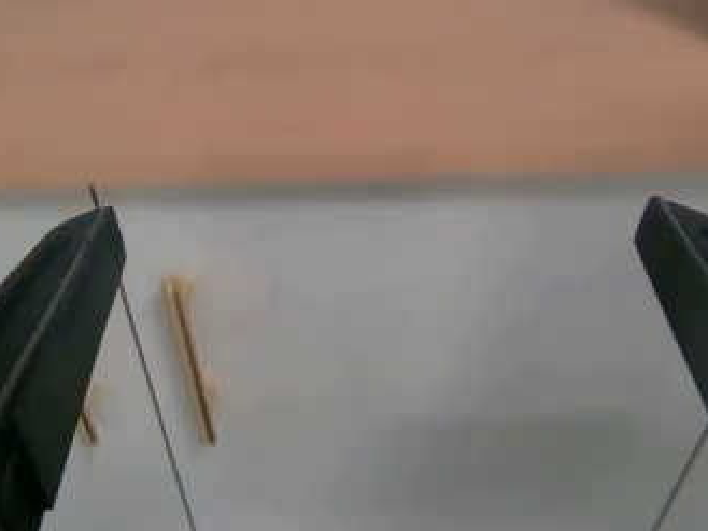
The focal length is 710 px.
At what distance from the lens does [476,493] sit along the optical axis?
23.03 inches

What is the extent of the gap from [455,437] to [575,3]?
0.323 m

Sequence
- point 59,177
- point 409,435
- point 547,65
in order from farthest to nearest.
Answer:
point 409,435 → point 547,65 → point 59,177

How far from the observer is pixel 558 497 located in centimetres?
59.6

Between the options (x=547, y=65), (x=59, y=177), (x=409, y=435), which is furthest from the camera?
(x=409, y=435)

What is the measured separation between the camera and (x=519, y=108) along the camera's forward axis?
0.370m

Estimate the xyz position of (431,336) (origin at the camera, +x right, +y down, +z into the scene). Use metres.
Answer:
(0.048, 0.045, 0.445)

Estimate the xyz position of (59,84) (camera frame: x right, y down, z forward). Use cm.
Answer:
(-17.1, -10.4, 39.7)

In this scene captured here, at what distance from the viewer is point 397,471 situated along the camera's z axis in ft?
1.831

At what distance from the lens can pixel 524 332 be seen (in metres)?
0.446

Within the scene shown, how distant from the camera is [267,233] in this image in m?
0.378

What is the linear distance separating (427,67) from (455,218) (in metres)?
0.097

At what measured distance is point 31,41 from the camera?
446 millimetres

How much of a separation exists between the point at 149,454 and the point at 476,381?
0.251 meters

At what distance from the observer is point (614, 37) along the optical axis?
0.443m

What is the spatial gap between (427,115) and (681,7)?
24.5cm

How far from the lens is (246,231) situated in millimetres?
375

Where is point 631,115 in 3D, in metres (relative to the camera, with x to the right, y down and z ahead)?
(0.142, -0.078, 0.365)

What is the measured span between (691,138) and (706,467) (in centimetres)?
34.2

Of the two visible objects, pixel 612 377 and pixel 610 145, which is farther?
pixel 612 377

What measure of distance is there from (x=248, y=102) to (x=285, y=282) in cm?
10.3

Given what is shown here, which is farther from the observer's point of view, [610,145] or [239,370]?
[239,370]

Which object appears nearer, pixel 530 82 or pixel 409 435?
pixel 530 82
